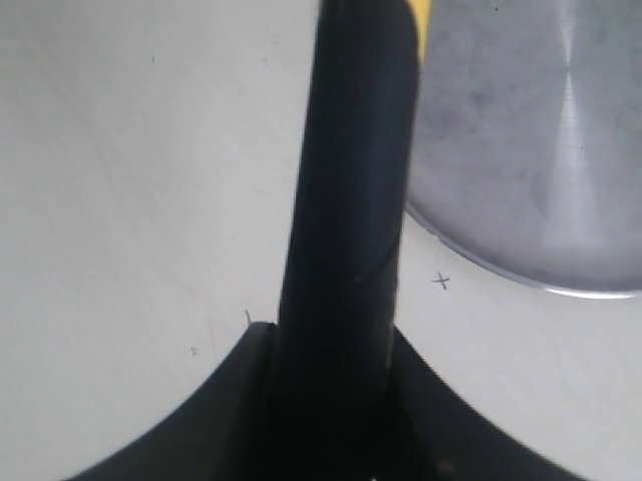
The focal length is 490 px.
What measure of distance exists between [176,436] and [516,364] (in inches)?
8.96

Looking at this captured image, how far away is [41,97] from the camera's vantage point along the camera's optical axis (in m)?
0.289

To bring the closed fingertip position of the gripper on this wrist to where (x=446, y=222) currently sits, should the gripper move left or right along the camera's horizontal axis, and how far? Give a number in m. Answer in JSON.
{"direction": "right", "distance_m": 0.067}

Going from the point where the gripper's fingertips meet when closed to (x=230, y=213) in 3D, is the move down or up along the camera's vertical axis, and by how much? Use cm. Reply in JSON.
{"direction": "up", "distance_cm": 3.8}

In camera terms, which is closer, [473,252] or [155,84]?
[473,252]

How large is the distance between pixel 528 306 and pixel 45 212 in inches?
10.52

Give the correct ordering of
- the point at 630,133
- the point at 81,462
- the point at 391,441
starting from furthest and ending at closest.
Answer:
the point at 630,133 → the point at 81,462 → the point at 391,441

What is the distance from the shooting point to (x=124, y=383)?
0.852 ft

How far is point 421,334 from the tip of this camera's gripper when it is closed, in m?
0.153

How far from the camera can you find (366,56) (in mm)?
80

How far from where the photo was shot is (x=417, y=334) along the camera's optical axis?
0.261 m

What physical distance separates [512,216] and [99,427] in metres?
0.243

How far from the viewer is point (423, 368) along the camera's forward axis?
0.308 ft

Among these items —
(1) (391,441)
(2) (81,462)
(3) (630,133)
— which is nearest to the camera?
(1) (391,441)

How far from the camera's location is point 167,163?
280 mm

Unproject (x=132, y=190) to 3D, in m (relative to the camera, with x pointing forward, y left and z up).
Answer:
(0.278, 0.104, 0.017)

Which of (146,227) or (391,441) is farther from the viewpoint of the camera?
(146,227)

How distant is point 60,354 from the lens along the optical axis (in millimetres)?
263

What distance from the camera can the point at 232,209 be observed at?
27.5cm

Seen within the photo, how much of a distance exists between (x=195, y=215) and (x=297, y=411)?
0.206 metres

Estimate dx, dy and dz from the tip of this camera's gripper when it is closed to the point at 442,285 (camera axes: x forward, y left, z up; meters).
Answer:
(0.146, -0.065, 0.000)

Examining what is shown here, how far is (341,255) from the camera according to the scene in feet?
0.263

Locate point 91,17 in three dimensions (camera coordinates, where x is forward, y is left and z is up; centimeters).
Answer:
(29.8, 13.6, 12.2)

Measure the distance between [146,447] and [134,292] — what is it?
21.4 cm

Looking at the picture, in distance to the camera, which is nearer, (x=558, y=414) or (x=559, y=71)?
(x=558, y=414)

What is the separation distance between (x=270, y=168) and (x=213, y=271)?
0.065 metres

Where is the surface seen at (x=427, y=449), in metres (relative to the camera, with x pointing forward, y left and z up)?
(0.068, -0.015, -0.031)
